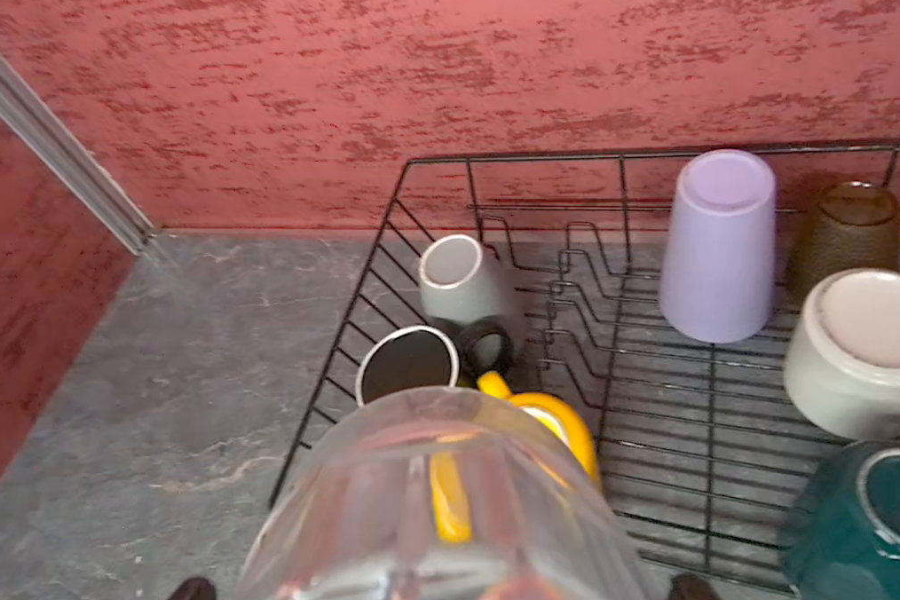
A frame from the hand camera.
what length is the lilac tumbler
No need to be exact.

14 centimetres

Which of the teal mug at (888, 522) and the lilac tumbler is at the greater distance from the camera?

The lilac tumbler

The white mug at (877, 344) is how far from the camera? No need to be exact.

37 centimetres

